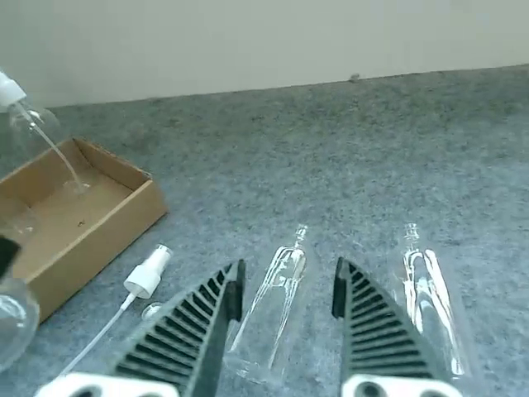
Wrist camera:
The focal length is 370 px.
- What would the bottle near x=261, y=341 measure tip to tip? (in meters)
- 0.125 m
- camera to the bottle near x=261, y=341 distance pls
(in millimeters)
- 255 mm
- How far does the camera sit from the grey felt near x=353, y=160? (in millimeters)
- 358 mm
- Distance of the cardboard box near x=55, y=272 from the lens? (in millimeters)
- 284 mm
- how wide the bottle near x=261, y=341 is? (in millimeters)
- 39 mm
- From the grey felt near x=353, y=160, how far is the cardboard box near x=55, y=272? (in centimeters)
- 26.9 cm
